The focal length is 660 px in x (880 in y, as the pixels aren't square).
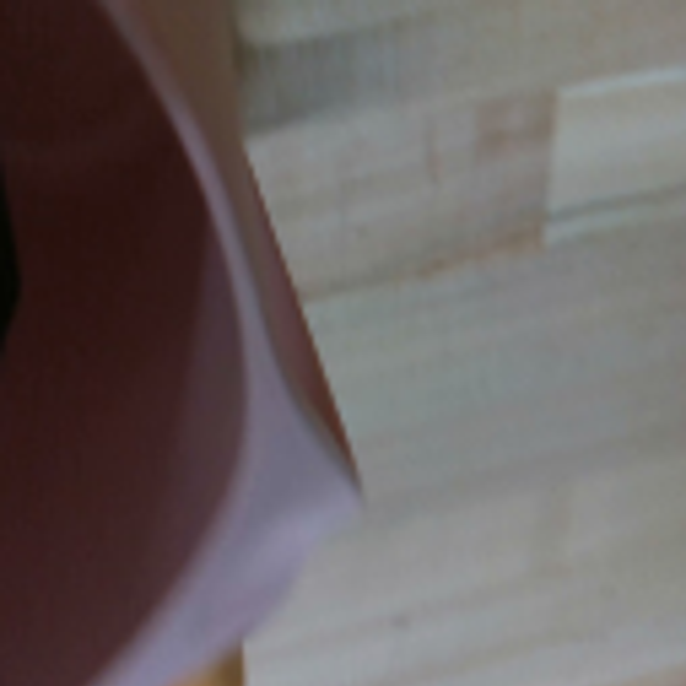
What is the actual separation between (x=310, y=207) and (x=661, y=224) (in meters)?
0.107

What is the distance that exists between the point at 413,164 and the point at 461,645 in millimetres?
167

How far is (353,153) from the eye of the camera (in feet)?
0.564

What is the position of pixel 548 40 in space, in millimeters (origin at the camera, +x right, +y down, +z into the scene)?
(51, -57, 168)

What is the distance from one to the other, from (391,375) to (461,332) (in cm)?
2.4

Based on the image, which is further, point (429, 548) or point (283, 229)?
point (429, 548)

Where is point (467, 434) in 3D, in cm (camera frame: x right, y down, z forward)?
(4.2, 2.3, 22.5)

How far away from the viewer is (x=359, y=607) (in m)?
0.254

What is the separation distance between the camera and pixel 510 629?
0.280 meters

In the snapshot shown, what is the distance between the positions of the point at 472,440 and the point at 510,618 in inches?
3.23

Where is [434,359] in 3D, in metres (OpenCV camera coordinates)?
(0.029, 0.004, 0.207)

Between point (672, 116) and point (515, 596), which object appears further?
point (515, 596)

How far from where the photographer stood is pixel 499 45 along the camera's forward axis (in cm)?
16.7

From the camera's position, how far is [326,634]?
0.257 meters

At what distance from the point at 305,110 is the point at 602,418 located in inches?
5.38

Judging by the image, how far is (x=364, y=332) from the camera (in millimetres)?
197

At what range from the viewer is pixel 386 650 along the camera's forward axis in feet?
0.885

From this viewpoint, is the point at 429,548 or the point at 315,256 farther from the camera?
the point at 429,548

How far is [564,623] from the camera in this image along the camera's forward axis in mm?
286

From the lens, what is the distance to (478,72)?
0.554 ft

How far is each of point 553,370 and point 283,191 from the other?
103 mm
